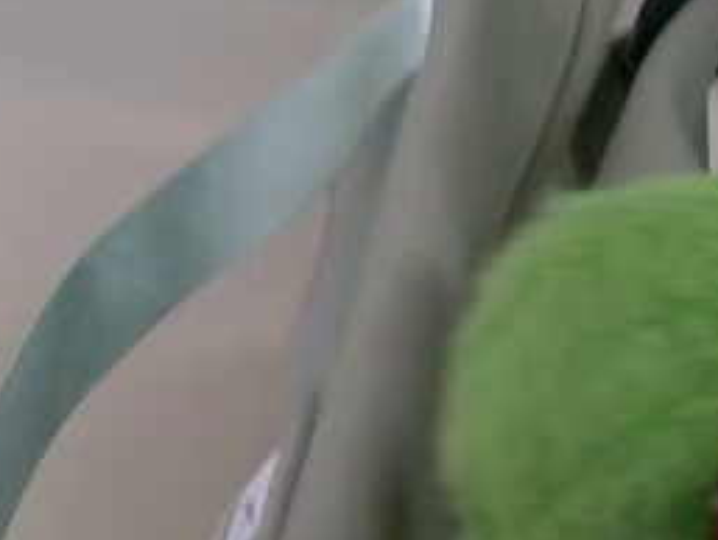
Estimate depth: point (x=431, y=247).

0.139 metres

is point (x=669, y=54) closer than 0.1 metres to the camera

no

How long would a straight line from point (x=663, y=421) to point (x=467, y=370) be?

0.016 metres

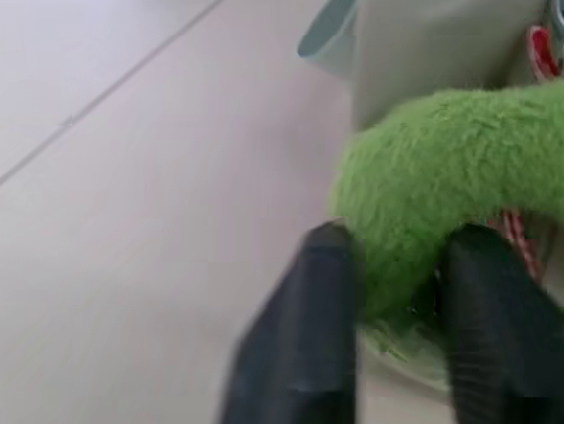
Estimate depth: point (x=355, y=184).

0.089 metres

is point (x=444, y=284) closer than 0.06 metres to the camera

no

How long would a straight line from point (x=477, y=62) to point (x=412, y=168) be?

0.041 metres

